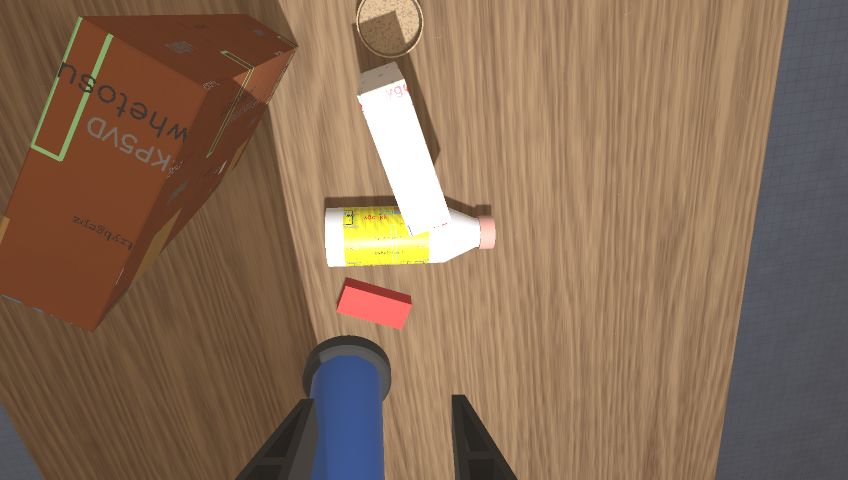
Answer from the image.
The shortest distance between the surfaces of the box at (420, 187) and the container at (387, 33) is 5 mm.
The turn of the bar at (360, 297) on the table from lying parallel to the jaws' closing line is 23°.
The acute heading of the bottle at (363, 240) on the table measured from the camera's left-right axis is 0°.
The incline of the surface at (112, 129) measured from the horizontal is 0°.
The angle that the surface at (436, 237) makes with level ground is 16°.
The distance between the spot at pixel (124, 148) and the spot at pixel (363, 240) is 258 mm.
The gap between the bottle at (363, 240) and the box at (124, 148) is 82 mm.
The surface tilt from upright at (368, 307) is 90°.
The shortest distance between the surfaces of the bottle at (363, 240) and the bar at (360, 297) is 28 mm.
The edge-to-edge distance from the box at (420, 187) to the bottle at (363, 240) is 14 mm.
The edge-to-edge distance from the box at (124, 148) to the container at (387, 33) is 50 mm.
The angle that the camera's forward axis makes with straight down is 24°.
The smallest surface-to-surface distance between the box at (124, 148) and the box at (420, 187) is 53 mm.
